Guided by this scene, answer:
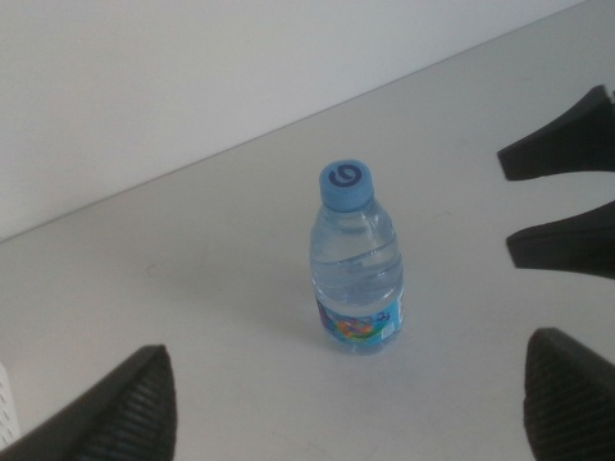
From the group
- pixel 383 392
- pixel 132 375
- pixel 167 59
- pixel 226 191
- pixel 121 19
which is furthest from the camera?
pixel 226 191

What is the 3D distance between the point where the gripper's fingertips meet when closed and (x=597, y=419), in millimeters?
47

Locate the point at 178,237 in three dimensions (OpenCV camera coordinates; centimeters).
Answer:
(-12.3, 0.7, 56.3)

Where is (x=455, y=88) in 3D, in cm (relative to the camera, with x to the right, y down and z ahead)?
(16.9, -16.2, 65.6)

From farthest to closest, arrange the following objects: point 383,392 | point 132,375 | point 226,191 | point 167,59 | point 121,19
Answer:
point 226,191 > point 167,59 > point 121,19 > point 383,392 > point 132,375

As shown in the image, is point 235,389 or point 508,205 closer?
point 235,389

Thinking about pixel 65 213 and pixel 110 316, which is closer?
pixel 110 316

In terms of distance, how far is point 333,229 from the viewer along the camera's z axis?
356 mm

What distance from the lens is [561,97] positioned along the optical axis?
613 millimetres

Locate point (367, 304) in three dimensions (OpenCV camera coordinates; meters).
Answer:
(0.040, 0.050, 0.392)

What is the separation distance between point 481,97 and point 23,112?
45.6 cm

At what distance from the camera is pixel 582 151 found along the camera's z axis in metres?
0.31

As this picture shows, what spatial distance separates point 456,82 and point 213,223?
32.4 centimetres

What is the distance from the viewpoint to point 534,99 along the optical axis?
0.62 metres

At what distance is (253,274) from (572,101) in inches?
15.09

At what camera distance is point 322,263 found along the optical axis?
1.238 feet

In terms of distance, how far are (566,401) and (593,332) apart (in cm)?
37.0

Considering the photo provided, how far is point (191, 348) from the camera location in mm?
474

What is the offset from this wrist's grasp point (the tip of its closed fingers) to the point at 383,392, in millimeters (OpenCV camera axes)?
(45, 87, 302)

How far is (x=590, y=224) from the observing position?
262 millimetres

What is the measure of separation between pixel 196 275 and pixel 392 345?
7.46 inches

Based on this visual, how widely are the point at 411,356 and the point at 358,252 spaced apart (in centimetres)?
12.1

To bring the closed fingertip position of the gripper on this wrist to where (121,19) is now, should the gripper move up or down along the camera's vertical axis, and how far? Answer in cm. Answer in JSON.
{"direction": "up", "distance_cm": 21.1}

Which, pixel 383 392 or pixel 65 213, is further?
pixel 65 213

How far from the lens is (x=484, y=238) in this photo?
502 millimetres

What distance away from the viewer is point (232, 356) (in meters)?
0.46

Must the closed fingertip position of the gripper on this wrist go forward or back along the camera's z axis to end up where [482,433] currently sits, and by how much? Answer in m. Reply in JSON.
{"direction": "forward", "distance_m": 0.270}
